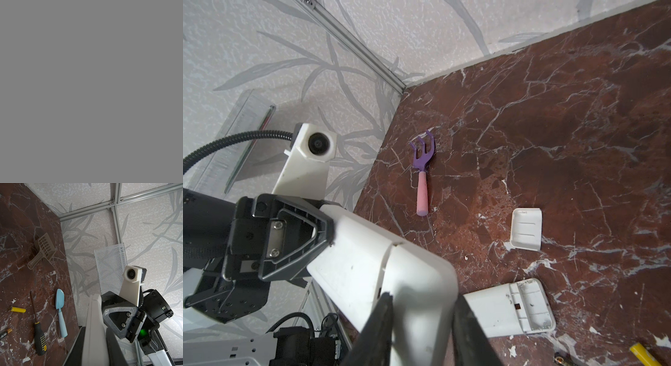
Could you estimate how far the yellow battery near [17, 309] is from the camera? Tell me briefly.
Roughly 29.1 centimetres.

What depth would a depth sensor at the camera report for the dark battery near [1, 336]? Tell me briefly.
24.2 centimetres or so.

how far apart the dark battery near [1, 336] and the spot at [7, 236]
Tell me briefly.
~24.2 centimetres

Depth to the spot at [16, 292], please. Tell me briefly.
Looks like 30.7 centimetres.

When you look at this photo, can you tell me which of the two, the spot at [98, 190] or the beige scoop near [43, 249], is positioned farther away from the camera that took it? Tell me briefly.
The spot at [98, 190], I'd say.

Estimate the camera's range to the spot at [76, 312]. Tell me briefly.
Roughly 75.7 centimetres.

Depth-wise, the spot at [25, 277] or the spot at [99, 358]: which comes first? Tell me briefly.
Should be the spot at [99, 358].

